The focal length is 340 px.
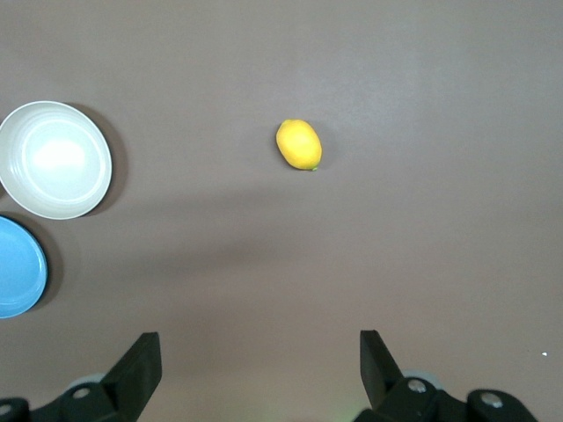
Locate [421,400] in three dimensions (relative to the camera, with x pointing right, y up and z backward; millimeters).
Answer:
(40, -54, -98)

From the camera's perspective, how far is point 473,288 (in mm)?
600

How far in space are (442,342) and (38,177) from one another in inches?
30.58

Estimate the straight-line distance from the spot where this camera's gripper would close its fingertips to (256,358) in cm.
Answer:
51.7

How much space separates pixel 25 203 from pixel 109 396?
616mm

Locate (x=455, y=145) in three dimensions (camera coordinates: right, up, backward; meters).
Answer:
(0.285, 0.111, -0.562)

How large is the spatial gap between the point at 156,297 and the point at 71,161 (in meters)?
0.279

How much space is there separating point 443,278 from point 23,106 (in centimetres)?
76.1

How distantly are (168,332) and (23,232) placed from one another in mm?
308

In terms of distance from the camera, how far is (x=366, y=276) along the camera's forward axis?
60.2cm

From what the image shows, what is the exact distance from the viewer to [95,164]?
0.578m

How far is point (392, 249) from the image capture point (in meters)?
0.593

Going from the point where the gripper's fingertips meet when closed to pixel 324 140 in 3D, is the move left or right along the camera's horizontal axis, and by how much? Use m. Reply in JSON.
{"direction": "right", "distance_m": 0.078}

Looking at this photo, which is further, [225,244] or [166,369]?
[166,369]

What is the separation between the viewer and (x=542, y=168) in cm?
56.3

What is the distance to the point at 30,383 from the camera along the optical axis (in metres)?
0.657

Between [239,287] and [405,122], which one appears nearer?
[405,122]

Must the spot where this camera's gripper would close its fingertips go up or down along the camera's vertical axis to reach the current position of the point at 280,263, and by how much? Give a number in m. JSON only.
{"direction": "down", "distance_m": 0.030}

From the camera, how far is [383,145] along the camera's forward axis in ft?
1.858

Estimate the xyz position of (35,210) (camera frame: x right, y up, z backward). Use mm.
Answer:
(-429, 3, -582)

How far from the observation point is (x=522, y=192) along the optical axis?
0.570 metres

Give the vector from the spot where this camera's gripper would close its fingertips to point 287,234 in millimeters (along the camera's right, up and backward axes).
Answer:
(17, 22, -431)

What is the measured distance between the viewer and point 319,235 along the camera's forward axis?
0.593 metres

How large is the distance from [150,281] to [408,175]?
1.612ft

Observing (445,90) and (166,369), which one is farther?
(166,369)
